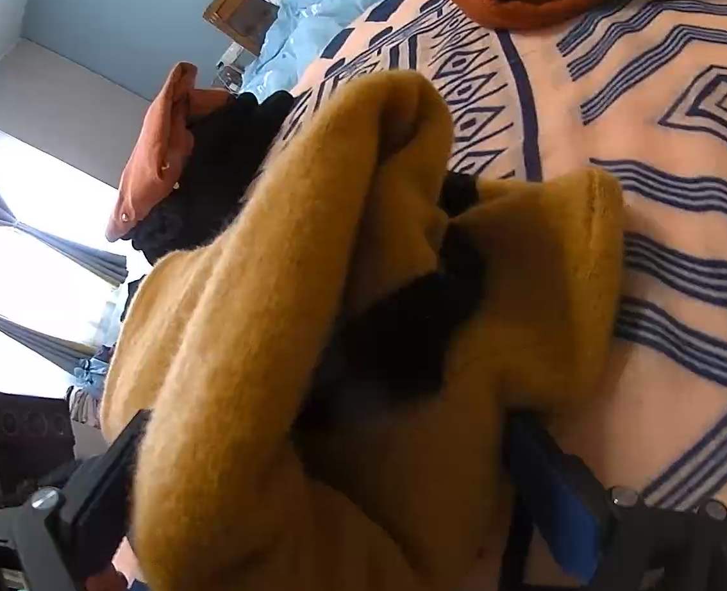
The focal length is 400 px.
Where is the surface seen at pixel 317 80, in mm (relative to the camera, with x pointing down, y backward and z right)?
(-247, -403, -48)

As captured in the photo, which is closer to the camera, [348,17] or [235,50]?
[348,17]

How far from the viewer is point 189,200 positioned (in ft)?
1.389

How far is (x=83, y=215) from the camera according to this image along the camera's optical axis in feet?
7.095

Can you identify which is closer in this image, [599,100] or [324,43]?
[599,100]

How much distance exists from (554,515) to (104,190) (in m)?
2.929

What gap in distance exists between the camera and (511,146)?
0.163m

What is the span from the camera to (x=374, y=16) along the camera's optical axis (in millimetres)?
373

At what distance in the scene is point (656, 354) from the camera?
3.57 inches

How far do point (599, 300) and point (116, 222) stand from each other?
0.564 metres

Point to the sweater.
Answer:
(281, 413)

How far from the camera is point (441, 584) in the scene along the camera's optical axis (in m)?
0.087

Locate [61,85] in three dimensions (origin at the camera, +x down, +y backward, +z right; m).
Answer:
(-1.576, -1.946, -2.163)

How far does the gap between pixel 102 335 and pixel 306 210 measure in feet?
9.034

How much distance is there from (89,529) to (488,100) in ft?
0.772

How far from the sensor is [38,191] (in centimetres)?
192.8

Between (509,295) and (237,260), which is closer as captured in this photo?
(237,260)

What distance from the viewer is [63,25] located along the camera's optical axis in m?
1.691
